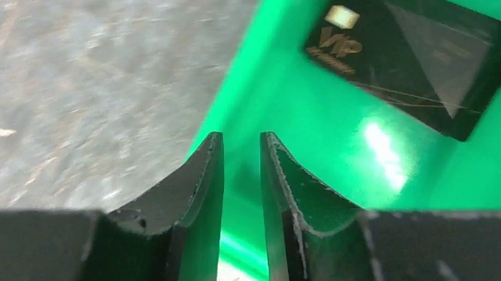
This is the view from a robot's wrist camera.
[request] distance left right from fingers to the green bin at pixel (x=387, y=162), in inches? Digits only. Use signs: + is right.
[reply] 3.1
